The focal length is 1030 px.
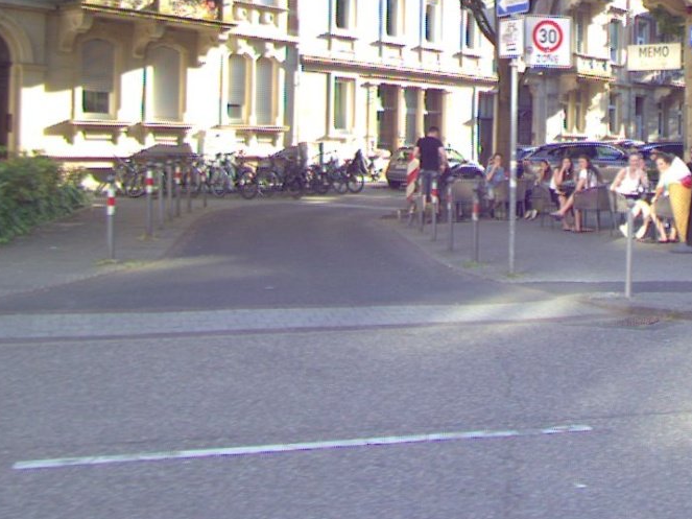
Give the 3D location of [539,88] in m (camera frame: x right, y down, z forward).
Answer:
(8.62, -7.29, 44.90)

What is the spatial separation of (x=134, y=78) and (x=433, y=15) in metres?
14.2

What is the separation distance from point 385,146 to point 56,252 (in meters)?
24.2

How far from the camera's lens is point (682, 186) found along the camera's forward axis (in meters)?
13.9

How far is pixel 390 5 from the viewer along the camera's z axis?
3758 centimetres

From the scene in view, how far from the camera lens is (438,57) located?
39.2m

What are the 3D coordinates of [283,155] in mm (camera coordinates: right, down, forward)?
(-1670, -2764, 28557)

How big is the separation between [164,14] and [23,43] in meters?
3.91

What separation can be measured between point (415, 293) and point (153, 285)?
2604 millimetres

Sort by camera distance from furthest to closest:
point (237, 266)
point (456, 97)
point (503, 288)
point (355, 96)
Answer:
point (456, 97), point (355, 96), point (237, 266), point (503, 288)

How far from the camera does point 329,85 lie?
114ft

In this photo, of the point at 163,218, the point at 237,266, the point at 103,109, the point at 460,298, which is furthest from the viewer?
the point at 103,109

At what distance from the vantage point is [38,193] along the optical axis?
673 inches

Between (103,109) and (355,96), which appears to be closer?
(103,109)

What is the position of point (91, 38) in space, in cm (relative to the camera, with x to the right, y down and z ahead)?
(-672, -574, 2827)

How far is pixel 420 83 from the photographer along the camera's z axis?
3862 cm

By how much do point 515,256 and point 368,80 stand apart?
24059 mm

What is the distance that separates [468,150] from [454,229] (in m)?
25.1

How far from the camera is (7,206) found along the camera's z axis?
15.7 m

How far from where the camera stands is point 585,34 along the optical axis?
4740 centimetres

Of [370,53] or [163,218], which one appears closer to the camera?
[163,218]

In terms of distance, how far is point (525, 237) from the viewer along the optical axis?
15.4 meters

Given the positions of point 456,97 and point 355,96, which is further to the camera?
point 456,97
